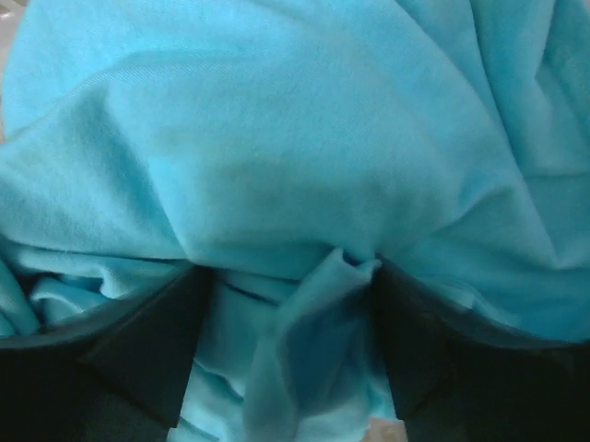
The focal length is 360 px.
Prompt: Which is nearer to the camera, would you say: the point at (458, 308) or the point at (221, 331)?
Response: the point at (458, 308)

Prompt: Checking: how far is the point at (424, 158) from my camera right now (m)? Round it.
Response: about 0.11 m

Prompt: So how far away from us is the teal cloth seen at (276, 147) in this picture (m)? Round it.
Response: about 0.11 m

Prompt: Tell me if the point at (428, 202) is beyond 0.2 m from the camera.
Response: no

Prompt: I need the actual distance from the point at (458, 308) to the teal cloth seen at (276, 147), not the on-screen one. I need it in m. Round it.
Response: about 0.07 m

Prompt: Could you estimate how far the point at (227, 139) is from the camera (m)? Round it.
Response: about 0.11 m

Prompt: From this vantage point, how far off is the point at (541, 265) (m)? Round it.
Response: about 0.13 m

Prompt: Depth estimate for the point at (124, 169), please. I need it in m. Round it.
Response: about 0.11 m

